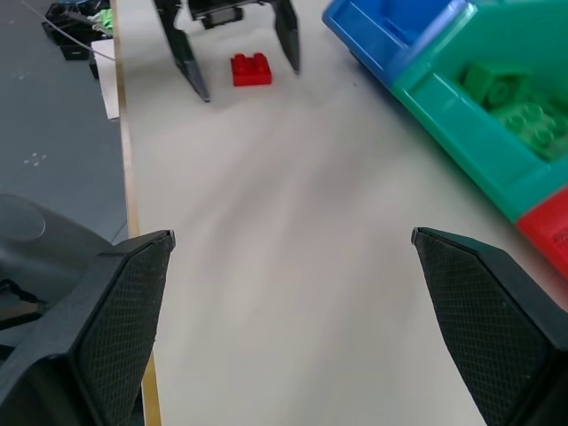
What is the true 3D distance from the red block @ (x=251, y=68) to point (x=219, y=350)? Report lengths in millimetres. 224mm
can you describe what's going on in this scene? a wrist camera looks across a pale tabletop, with two dark textured gripper fingers in the foreground. near the top, another gripper is positioned around a small red toy brick. blue, green and red bins run along the right side, and the green one has green bricks inside.
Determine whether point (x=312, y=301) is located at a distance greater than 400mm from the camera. no
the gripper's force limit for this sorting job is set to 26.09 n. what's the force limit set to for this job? the force limit is set to 26.09 n.
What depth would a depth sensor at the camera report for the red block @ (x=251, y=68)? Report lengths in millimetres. 289mm
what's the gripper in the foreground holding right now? it isn't holding anything, there's just empty space between its fingers.
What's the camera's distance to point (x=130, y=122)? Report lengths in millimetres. 257mm
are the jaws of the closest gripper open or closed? open
